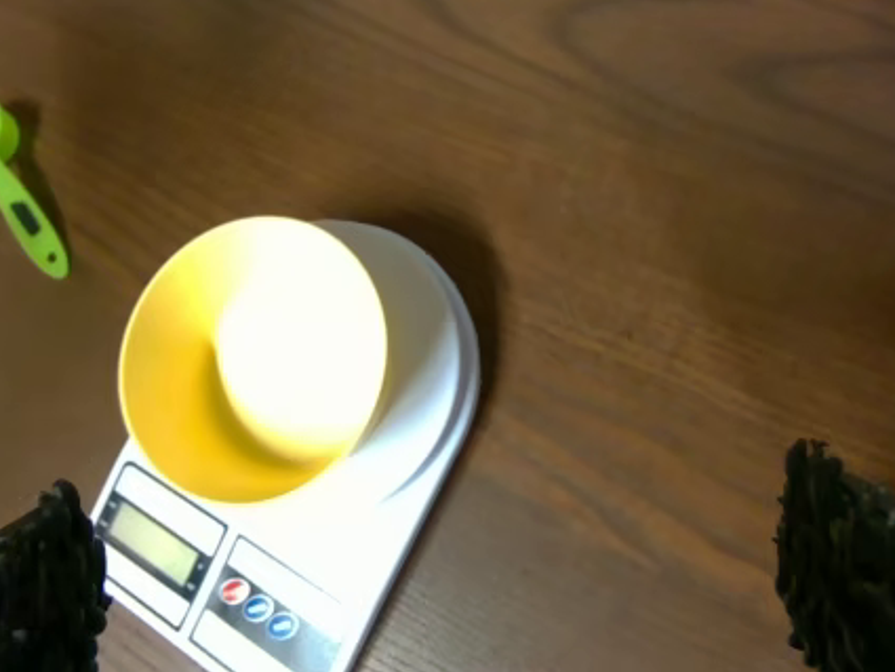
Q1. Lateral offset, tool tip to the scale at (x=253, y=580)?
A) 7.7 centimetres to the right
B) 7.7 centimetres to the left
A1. B

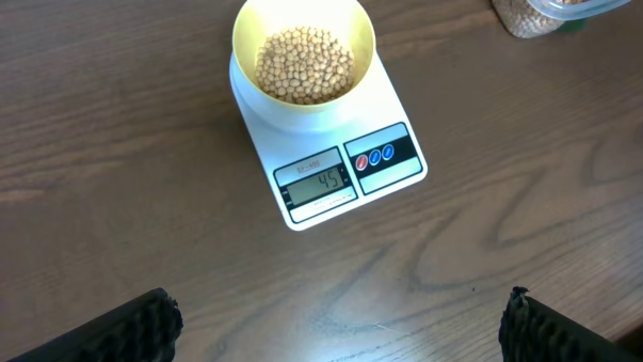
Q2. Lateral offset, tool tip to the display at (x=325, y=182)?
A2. 1.7 centimetres to the left

